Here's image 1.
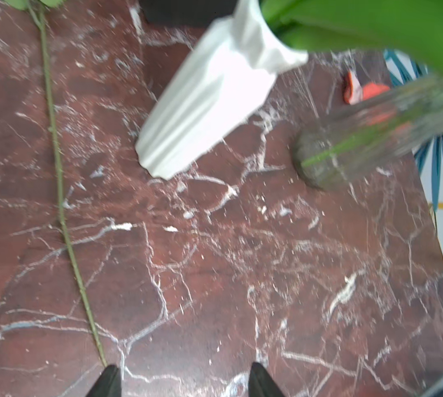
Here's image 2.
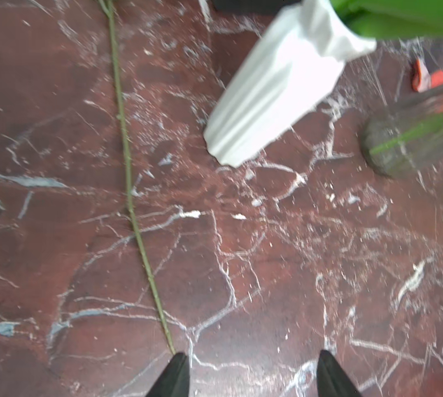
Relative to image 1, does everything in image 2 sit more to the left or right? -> right
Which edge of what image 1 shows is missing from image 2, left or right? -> right
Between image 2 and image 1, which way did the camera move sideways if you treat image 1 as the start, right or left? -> left
